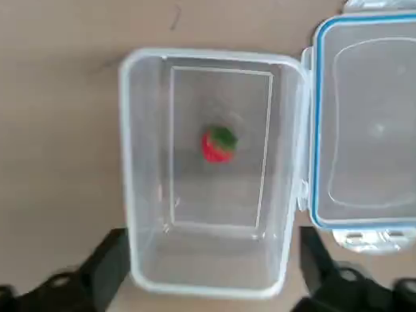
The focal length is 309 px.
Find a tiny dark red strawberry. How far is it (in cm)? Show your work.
Location: (217, 143)
Edge pixels: (219, 126), (219, 162)
Span in the image = 162 - 126 = 36 px
True span: about 3.5 cm
Depth = focal length * true span / span in the image = 309 * 3.5 / 36 = 30.0 cm
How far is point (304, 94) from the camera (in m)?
0.245
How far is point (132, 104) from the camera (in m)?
0.232
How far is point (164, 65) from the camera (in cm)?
28.1
